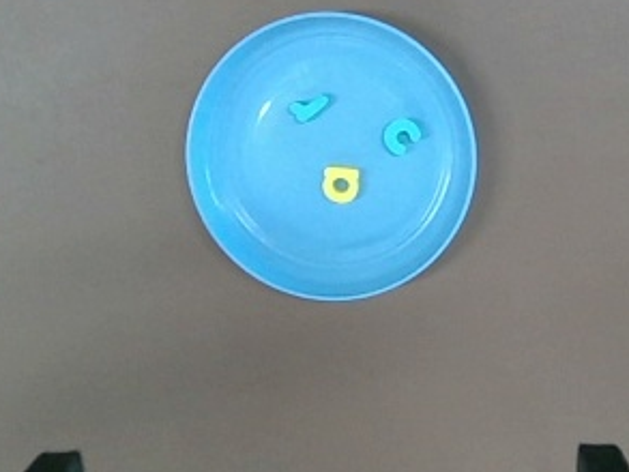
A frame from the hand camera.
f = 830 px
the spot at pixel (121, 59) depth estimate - 59.2 centimetres
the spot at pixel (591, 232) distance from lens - 56.7 centimetres
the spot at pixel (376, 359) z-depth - 61.6 centimetres
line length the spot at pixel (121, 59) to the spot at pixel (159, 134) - 5.9 centimetres
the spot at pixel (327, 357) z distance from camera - 62.2 centimetres
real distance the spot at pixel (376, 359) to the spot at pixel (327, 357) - 3.6 centimetres
